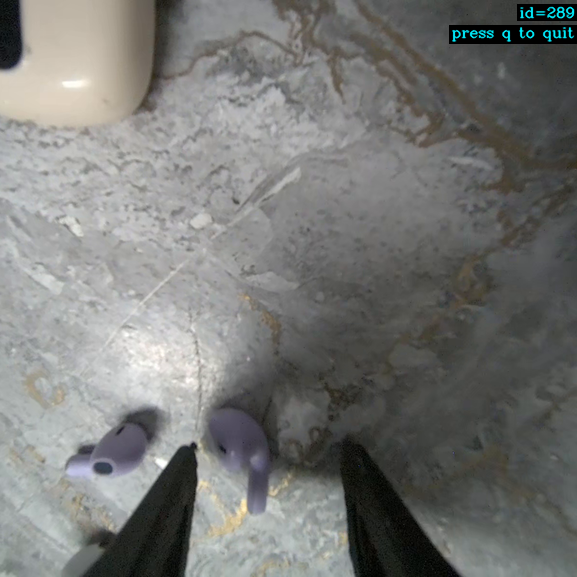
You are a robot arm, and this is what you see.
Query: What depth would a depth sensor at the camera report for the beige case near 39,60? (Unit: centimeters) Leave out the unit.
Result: 6.9
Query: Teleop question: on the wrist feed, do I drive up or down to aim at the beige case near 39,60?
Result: up
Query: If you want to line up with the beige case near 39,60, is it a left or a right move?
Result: left
